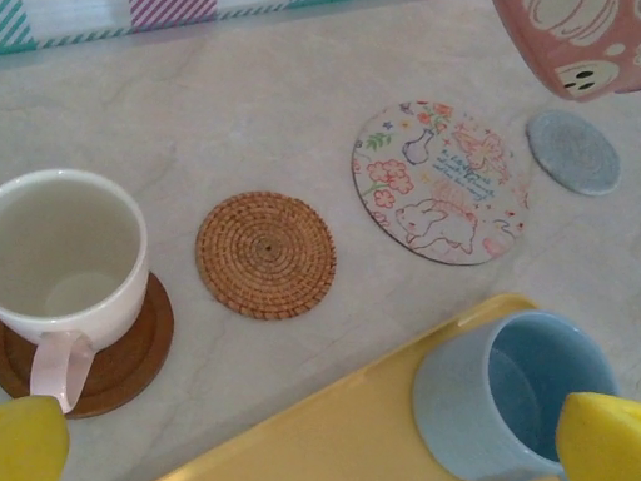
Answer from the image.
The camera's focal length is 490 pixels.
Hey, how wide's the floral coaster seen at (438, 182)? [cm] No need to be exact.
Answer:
Around 17 centimetres across.
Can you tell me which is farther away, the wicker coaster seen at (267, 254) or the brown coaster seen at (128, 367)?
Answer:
Probably the wicker coaster.
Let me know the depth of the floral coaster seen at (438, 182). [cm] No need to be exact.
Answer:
I'd estimate 45 centimetres.
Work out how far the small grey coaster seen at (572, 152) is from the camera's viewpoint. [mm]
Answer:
The small grey coaster seen at (572, 152) sits about 511 millimetres away.
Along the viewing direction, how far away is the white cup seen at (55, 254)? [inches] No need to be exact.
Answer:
I'd estimate 11 inches.
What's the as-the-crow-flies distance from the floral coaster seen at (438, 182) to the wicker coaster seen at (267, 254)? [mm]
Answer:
Around 182 millimetres, point to point.
